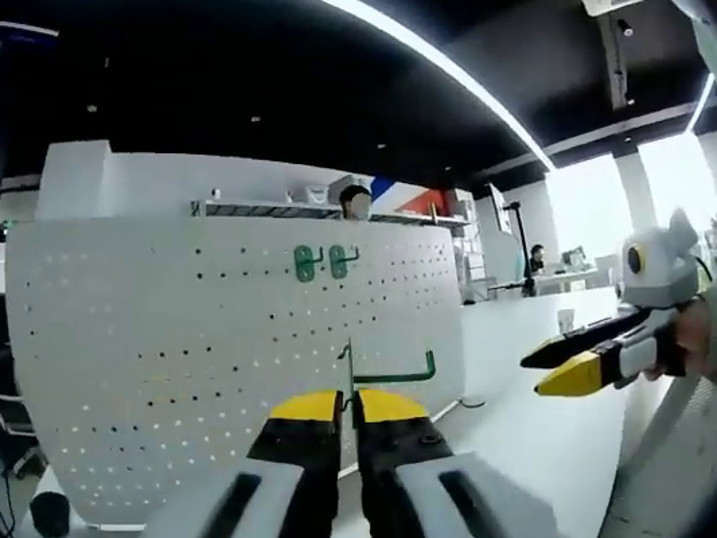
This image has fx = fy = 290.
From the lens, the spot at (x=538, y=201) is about 4.7 m away.
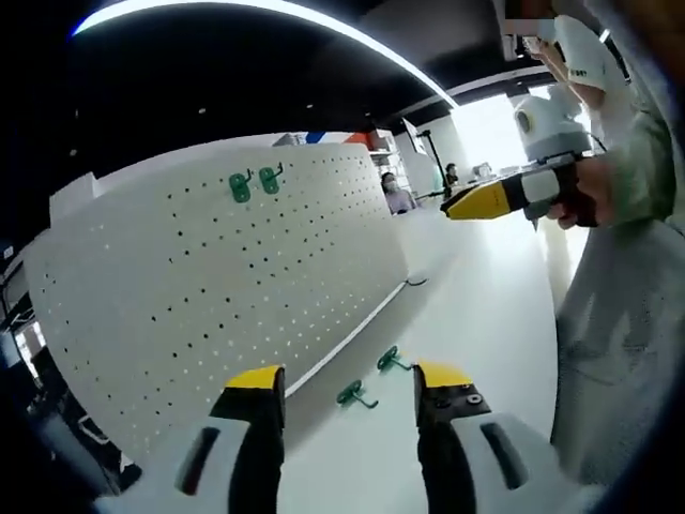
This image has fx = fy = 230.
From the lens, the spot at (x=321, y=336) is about 0.4 m away.
